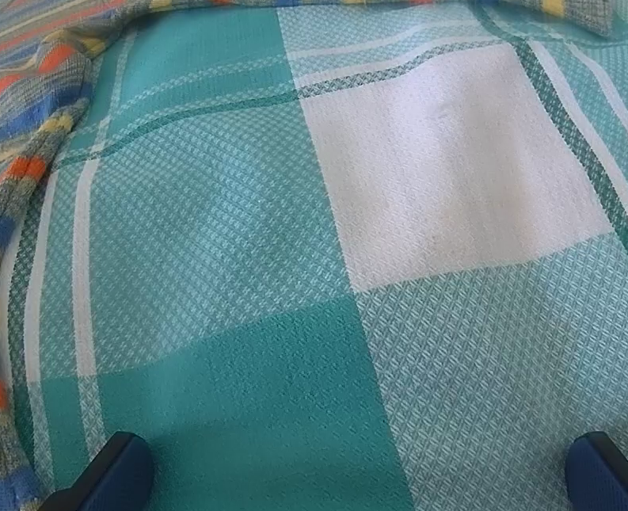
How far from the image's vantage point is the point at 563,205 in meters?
0.116

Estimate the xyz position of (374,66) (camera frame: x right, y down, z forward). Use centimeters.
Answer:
(1.9, -6.5, 15.8)

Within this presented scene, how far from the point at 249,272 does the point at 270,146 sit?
43 mm

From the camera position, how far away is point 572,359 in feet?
0.315

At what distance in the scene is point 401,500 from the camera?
86mm

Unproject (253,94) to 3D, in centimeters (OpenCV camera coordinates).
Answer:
(-2.1, -5.4, 15.7)

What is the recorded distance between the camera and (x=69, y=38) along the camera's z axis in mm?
195

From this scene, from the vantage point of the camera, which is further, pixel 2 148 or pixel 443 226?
pixel 2 148

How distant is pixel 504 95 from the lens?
0.141 m

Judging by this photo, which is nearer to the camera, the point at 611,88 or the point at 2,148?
the point at 611,88

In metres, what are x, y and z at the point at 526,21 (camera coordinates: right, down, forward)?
(0.082, -0.095, 0.166)

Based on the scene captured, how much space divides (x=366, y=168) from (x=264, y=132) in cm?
3.5

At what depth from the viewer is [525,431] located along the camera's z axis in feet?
0.296

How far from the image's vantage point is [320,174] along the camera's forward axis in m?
0.132

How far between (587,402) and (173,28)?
0.700 ft

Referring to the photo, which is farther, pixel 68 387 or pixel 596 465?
pixel 68 387

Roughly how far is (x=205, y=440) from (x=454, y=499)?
0.053 m

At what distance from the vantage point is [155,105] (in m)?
0.163

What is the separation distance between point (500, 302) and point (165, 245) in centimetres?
8.5

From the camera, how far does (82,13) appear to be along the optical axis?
0.767 feet

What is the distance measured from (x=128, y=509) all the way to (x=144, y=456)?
0.040 feet

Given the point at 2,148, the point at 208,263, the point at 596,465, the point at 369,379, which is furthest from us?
the point at 2,148

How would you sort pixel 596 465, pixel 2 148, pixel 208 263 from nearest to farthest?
pixel 596 465, pixel 208 263, pixel 2 148
